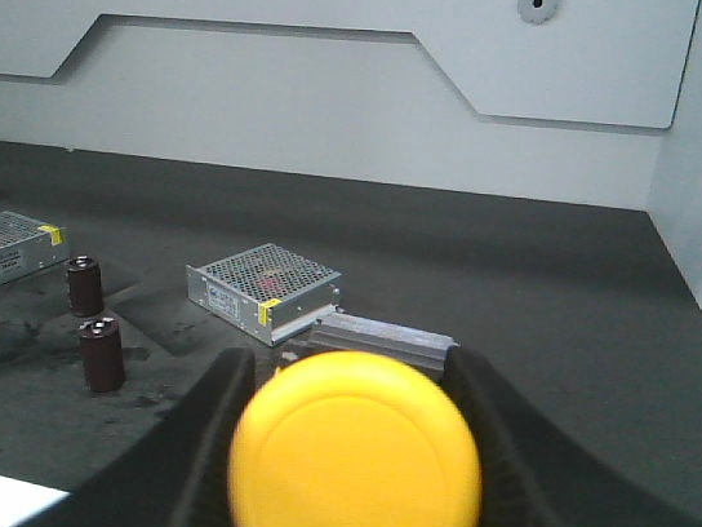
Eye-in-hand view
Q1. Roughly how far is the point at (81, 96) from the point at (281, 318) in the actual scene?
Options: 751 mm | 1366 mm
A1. 751 mm

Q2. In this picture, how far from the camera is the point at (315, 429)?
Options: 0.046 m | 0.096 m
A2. 0.096 m

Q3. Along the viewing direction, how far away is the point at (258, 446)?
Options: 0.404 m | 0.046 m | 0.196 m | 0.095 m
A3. 0.095 m

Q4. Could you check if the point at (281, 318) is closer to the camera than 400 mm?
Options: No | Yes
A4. No

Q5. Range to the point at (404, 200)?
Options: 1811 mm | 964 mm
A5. 964 mm

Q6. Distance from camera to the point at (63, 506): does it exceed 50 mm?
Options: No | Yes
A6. Yes

